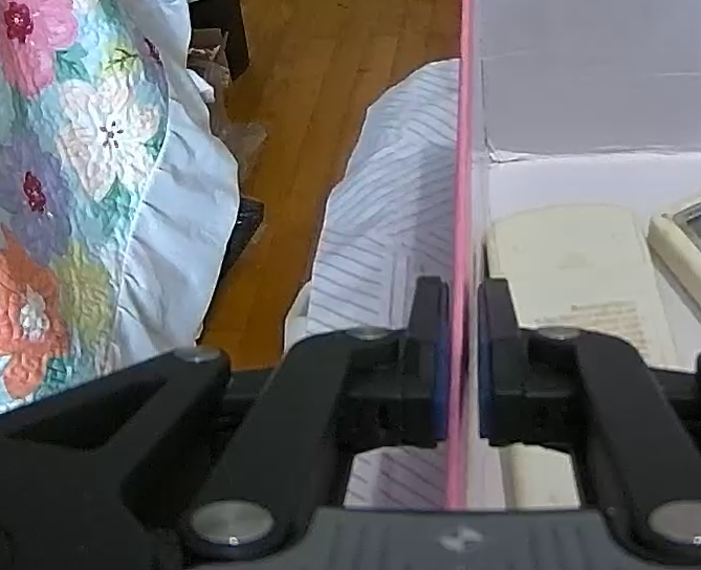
depth reading for the surface at [645, 246]:
10.0in
depth reading for the cream remote @ [573, 275]:
9.9in
depth reading for the surface at [683, 45]:
10.3in
depth reading for the surface at [431, 201]:
11.2in
depth reading for the surface at [225, 412]:
3.7in
depth reading for the surface at [294, 62]:
64.2in
